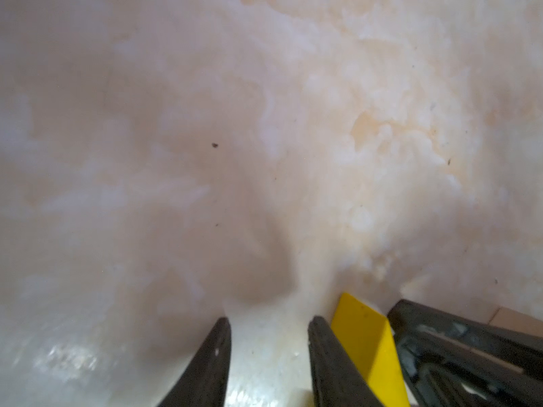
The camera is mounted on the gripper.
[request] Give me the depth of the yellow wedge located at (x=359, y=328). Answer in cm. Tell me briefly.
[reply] 11 cm.
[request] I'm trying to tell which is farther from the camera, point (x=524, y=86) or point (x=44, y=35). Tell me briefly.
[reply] Looks like point (x=524, y=86).
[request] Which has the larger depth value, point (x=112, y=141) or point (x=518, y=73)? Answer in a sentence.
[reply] Point (x=518, y=73) is the more distant one.
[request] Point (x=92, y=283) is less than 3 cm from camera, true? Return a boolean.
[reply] False
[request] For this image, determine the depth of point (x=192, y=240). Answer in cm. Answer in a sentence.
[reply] It's roughly 9 cm from the lens.
